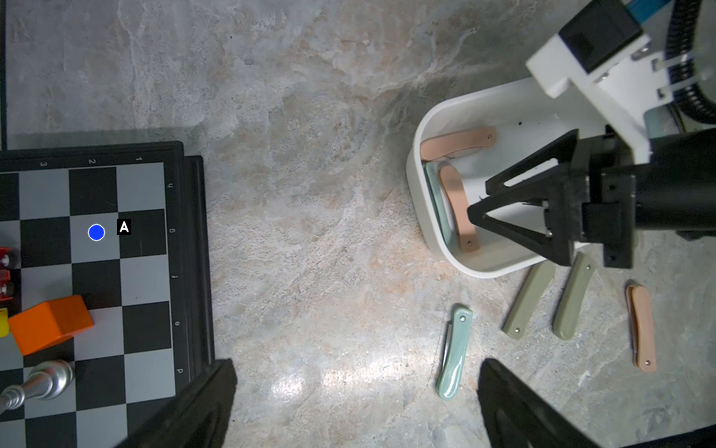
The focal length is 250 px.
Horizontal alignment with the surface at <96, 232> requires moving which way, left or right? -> left
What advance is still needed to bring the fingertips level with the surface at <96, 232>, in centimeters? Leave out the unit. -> 13.6
